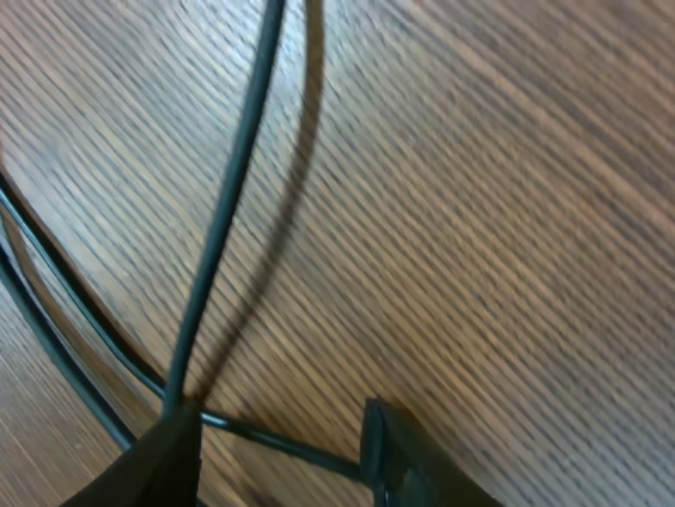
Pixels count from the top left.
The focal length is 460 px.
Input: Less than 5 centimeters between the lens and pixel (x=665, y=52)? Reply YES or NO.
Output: NO
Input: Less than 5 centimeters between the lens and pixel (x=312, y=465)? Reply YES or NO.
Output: NO
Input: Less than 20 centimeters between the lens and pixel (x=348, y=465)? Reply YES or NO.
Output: YES
